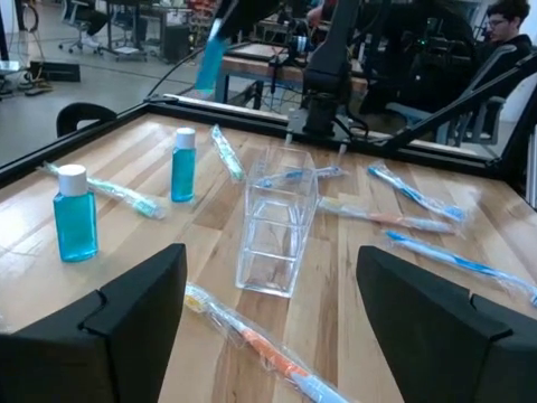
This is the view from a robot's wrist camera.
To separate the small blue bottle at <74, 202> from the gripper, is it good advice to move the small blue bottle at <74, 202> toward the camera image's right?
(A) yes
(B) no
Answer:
(B) no
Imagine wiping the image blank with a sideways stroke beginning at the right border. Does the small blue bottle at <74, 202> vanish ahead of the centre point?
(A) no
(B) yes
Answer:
(A) no
